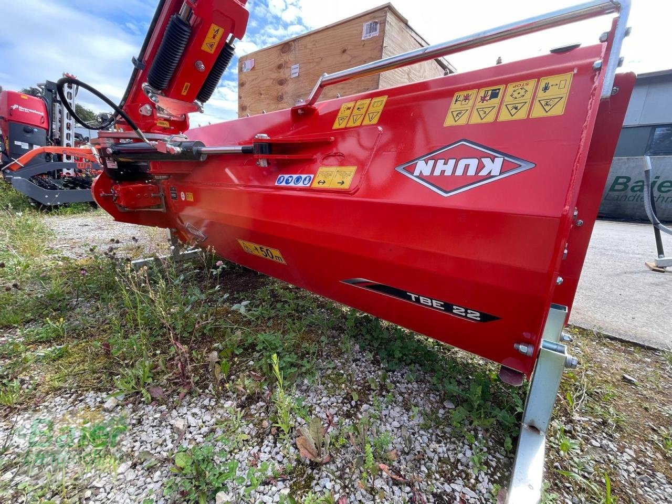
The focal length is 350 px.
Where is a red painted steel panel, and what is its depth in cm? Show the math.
Pixel: (420, 206)
Edge pixels: (106, 210), (602, 185)
Apparent span = √((602 - 106)² + (210 - 185)²) = 497 px
True span ≈ 140.1 cm
Distance = focal length · true span / apparent span = 350 · 140.1 / 497 = 98.7 cm
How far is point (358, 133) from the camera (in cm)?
115.9
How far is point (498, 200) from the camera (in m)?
0.859
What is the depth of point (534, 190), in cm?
82.8
